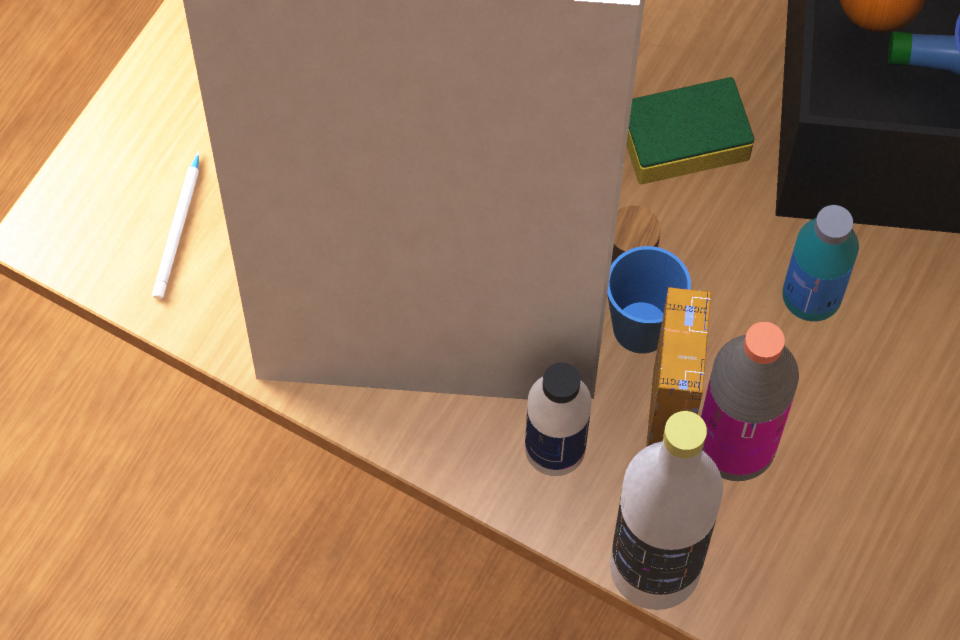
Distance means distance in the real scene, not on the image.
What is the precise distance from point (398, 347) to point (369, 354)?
0.102ft

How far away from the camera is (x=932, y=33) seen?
2.237 metres

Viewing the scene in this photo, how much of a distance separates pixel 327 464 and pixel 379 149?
1048 millimetres

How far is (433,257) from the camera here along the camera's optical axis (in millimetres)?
1848

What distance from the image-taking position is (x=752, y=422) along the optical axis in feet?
6.354

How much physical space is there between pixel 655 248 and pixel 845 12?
0.313 m

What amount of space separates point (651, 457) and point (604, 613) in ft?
2.753

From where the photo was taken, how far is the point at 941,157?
2035mm

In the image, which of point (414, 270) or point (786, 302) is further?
point (786, 302)

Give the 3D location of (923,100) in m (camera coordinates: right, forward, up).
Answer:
(0.402, 2.207, 0.199)

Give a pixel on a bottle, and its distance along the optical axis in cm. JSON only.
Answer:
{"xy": [749, 402], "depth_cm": 191.3}

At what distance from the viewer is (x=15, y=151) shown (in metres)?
2.864

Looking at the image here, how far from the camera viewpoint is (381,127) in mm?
1669

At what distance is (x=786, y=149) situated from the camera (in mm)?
2110

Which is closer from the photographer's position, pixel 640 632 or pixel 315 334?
pixel 315 334

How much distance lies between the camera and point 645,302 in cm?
212.0

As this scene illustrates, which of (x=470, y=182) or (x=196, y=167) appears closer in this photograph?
(x=470, y=182)

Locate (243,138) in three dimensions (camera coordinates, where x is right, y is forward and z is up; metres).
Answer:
(-0.165, 1.699, 0.127)
